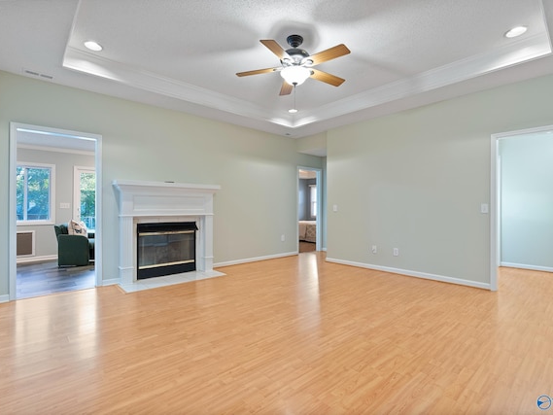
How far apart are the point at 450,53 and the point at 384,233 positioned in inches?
114

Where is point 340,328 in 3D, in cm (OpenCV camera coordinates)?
(61, 116, 278)

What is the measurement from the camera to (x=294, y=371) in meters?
2.09

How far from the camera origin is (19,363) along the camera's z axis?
2225 millimetres

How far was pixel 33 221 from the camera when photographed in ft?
22.3

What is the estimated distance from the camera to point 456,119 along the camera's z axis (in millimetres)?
4346

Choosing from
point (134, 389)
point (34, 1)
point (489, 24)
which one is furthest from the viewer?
point (489, 24)

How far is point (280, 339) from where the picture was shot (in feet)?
8.49

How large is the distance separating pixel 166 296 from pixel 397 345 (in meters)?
2.79

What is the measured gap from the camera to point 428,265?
465cm

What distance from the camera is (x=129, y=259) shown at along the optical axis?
4390mm

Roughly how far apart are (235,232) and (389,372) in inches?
166

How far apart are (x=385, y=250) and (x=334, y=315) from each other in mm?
2491

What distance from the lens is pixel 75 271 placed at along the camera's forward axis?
534 cm

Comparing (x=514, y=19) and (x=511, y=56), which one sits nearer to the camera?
(x=514, y=19)

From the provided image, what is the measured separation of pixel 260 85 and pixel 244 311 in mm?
3221

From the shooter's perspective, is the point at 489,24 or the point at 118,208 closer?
the point at 489,24

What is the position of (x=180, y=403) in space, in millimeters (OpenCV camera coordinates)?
(-573, 1173, 1758)

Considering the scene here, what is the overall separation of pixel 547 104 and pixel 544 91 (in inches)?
6.6

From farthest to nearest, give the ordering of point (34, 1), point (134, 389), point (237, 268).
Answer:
point (237, 268) → point (34, 1) → point (134, 389)

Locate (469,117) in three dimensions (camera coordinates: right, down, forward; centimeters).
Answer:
(281, -131, 421)

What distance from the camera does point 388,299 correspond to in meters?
3.64

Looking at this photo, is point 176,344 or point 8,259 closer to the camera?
point 176,344
